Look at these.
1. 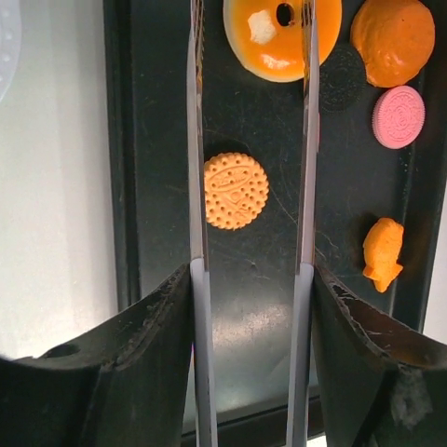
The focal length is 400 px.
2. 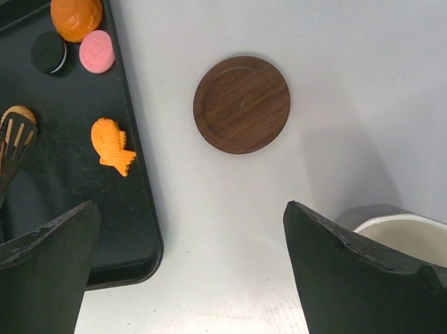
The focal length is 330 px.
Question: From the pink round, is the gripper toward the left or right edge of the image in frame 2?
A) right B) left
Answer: A

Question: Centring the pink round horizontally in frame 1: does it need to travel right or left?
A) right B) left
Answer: B

